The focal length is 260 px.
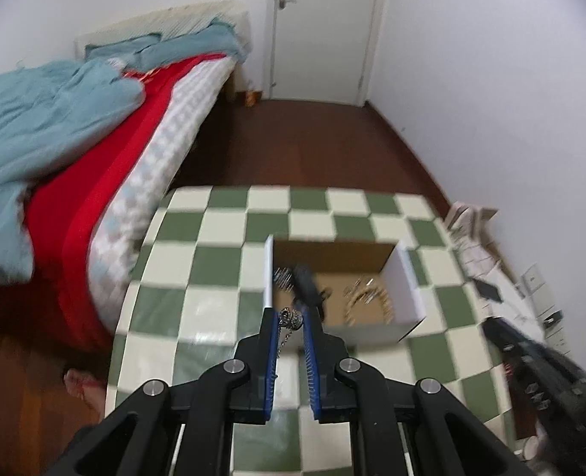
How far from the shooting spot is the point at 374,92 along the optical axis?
188.8cm

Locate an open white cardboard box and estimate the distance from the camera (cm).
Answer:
(408, 285), 29.2 cm

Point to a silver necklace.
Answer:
(289, 319)

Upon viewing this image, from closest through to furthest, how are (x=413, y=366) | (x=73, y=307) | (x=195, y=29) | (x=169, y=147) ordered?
(x=413, y=366) < (x=73, y=307) < (x=169, y=147) < (x=195, y=29)

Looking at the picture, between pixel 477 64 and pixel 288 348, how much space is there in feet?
4.275

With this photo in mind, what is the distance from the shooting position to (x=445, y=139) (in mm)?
1111

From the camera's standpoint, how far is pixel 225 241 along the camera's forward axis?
1.285ft

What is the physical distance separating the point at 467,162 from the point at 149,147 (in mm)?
1221

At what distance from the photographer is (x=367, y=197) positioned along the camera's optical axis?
49.4cm

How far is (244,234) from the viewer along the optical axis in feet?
1.326

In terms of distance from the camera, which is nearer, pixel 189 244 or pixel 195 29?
pixel 189 244

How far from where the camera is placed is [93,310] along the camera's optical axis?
0.333 meters

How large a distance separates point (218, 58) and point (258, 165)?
31.54 inches

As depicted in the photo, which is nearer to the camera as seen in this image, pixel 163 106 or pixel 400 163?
pixel 163 106

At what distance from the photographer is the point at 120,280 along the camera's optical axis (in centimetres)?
34.2

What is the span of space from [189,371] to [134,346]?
8.2 cm

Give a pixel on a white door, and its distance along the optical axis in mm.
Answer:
(325,24), 1530 mm

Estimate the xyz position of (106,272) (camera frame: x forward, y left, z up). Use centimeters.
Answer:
(33.0, 28.9, -5.1)

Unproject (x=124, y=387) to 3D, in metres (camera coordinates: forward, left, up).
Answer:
(0.225, 0.198, -0.175)

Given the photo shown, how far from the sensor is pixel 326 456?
0.671 feet
